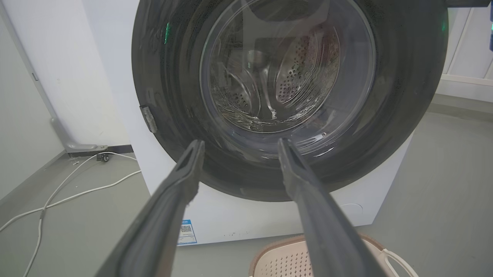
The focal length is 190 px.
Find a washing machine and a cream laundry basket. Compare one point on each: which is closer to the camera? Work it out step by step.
Washing machine: pixel (238, 73), depth ≈ 35.9 cm
Cream laundry basket: pixel (281, 261), depth ≈ 43.6 cm
Comparison: 35.9 < 43.6
Closer to the camera: washing machine
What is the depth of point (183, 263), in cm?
53.0
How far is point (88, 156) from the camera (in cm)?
101.9
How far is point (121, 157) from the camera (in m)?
1.010
